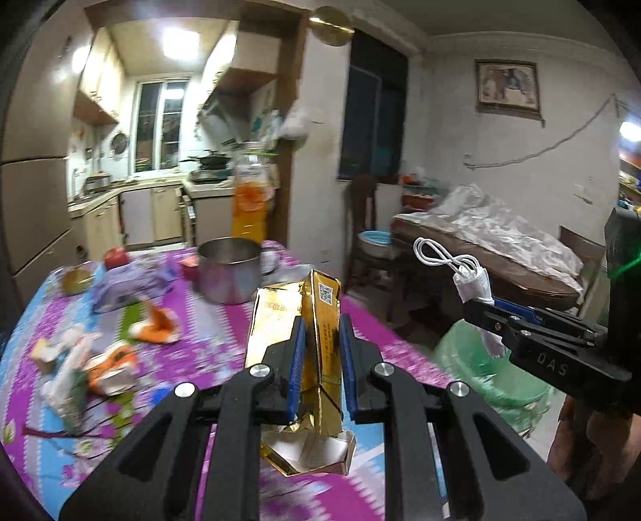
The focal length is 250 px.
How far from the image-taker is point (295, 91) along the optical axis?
120.2 centimetres

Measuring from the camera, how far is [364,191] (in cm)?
175.2

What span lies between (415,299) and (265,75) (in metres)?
2.106

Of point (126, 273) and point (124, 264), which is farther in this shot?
point (124, 264)

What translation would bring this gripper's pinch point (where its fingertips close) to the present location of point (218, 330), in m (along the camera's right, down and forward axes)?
(-0.166, 0.070, 0.228)

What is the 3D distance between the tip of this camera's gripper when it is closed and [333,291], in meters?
0.021

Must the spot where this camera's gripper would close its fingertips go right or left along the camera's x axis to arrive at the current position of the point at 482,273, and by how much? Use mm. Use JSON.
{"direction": "right", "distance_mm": 118}

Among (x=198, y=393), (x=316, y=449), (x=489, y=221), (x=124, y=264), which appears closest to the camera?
(x=198, y=393)

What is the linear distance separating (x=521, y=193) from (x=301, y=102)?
1.676m

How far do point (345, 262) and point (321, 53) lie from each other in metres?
1.594

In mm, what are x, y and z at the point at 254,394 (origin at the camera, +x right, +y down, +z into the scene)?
(-21, 40, 66)

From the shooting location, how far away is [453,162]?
179.8cm

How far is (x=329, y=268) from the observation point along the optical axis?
6.264 ft

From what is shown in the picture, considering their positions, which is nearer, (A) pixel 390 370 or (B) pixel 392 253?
(A) pixel 390 370

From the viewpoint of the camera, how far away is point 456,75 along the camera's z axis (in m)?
1.464

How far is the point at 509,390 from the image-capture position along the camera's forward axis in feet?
1.215

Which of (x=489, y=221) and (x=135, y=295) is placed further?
(x=489, y=221)

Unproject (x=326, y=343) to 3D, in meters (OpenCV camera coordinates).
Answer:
(0.002, 0.037, 0.113)

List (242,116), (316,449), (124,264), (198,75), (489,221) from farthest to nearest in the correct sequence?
(198,75) → (242,116) → (489,221) → (124,264) → (316,449)

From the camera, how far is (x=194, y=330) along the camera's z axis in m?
0.346

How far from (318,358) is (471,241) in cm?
109.7

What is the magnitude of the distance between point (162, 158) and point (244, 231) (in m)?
3.151

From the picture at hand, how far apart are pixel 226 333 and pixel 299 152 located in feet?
4.337

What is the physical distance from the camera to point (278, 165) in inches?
57.05

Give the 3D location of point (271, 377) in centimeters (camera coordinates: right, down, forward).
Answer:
(-1.7, 3.7, 7.4)

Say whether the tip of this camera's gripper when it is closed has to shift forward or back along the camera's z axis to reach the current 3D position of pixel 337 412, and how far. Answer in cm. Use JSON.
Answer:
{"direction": "back", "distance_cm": 3.2}

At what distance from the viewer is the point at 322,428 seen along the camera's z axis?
0.290ft
